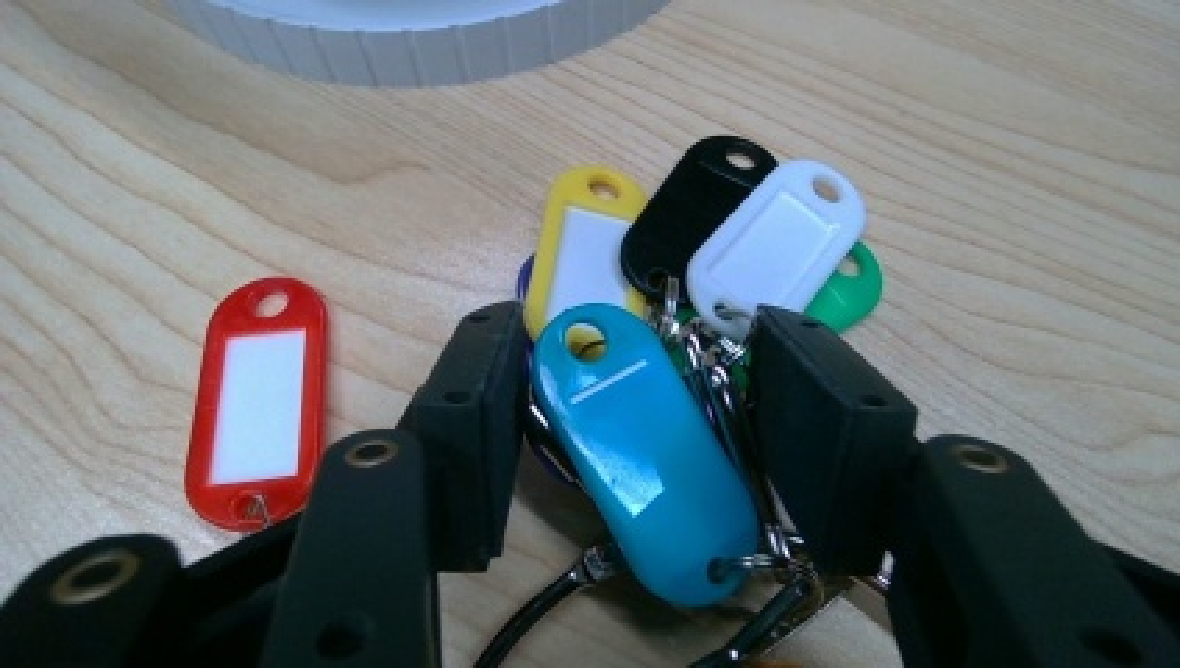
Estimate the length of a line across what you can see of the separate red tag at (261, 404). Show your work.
True size ≈ 2.2 cm
Opposite edges: (198, 395), (325, 414)
Size in pixels = √((325 − 198)² + (414 − 395)²) = 128 px
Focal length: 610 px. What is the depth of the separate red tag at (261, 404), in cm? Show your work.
Depth = focal length × true size ÷ size in pixels = 610 × 2.2 ÷ 128 = 10.5 cm
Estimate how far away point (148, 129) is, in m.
0.14
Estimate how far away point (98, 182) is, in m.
0.13
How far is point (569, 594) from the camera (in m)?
0.10
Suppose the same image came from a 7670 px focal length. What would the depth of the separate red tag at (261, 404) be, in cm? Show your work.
Depth = focal length × true size ÷ size in pixels = 7670 × 2.2 ÷ 128 = 131.8 cm
